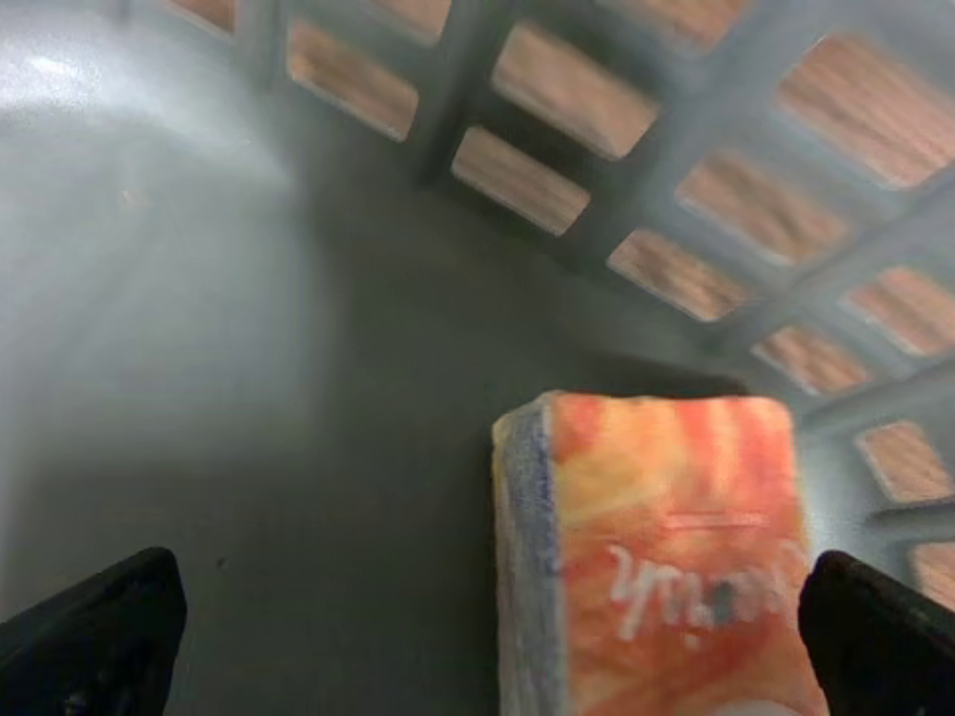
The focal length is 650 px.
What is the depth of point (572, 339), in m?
0.136
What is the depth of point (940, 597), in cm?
12.4
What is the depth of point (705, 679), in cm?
9.6
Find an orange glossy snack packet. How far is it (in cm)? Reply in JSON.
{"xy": [653, 563], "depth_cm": 10.0}
